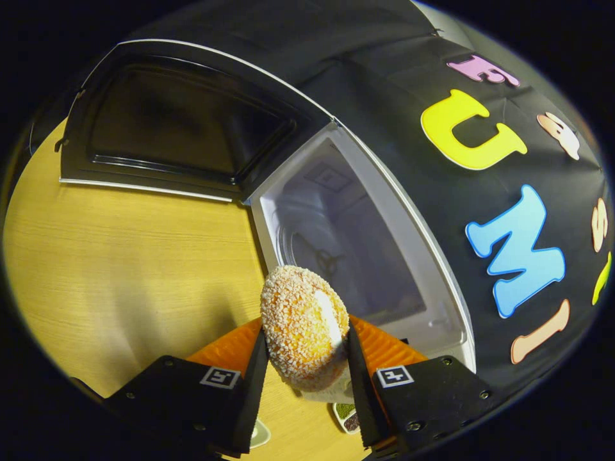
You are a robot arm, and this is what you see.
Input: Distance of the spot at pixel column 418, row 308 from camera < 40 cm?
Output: Yes.
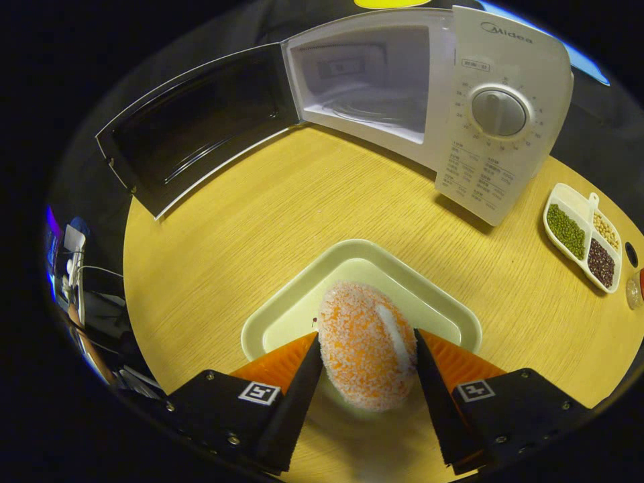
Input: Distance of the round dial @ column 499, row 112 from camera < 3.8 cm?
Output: No.
